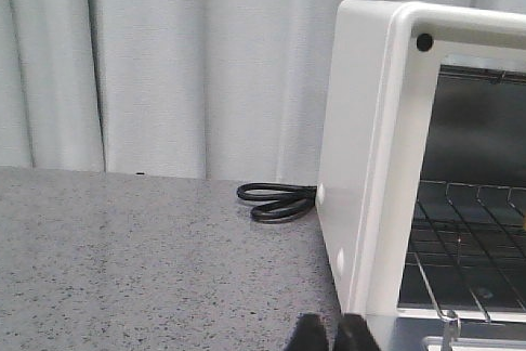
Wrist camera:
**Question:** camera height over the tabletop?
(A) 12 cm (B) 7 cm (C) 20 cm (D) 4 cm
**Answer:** C

